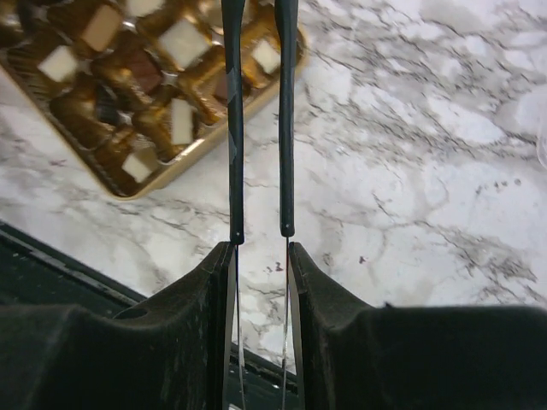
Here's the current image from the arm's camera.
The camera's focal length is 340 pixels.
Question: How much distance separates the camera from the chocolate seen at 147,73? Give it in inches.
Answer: About 9.8 in.

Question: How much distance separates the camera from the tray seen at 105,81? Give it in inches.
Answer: About 10.0 in.

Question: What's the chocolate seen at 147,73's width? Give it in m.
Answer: About 0.019 m.

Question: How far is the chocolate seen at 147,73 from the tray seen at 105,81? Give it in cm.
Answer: About 3.5 cm.

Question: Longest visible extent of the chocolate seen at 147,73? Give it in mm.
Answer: About 31 mm.

